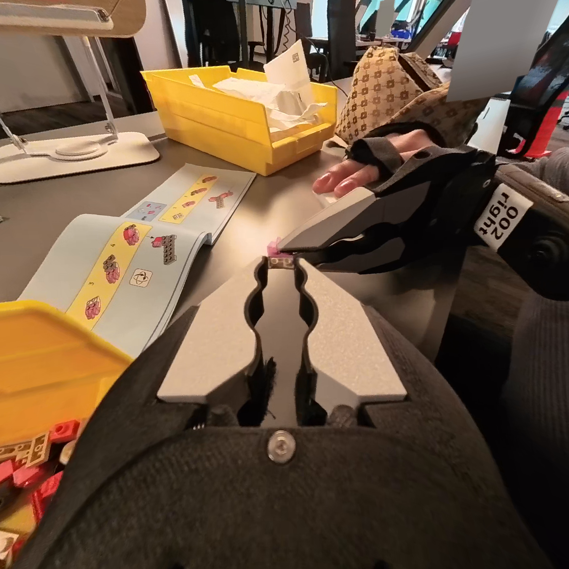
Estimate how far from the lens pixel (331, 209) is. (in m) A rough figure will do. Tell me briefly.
Relative to the camera, pixel (331, 209) sits at a depth of 0.14 meters.
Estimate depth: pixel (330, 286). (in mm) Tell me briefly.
Pixel (330, 286) sits 108 millimeters from the camera.
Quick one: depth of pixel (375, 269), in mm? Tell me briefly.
Pixel (375, 269) appears at a camera distance of 190 millimeters.
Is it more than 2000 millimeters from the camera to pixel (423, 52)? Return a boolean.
false
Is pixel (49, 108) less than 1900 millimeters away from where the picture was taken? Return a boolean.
false
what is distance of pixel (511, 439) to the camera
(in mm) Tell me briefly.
The depth of pixel (511, 439) is 171 millimeters.
